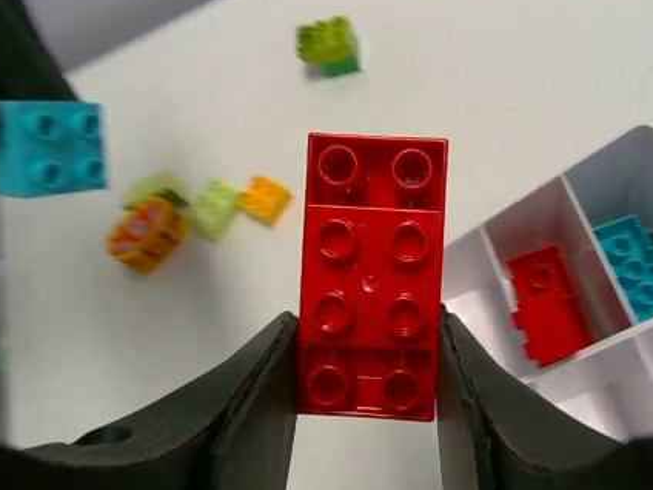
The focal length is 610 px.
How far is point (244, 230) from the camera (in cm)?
51.0
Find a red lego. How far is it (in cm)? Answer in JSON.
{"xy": [375, 190], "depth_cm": 13.5}
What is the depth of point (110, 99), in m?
0.620
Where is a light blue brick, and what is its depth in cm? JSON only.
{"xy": [50, 142], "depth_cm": 20.1}
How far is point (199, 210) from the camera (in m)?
0.506
